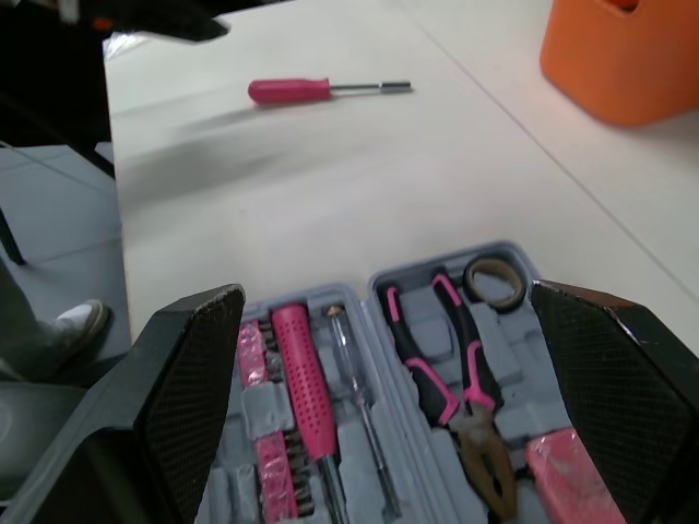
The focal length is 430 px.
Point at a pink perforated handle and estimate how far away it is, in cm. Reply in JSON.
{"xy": [311, 404], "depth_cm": 25.5}
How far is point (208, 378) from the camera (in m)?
0.076
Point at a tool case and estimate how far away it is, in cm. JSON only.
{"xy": [433, 488], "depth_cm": 22.9}
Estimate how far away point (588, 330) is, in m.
0.078
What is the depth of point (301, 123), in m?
0.435
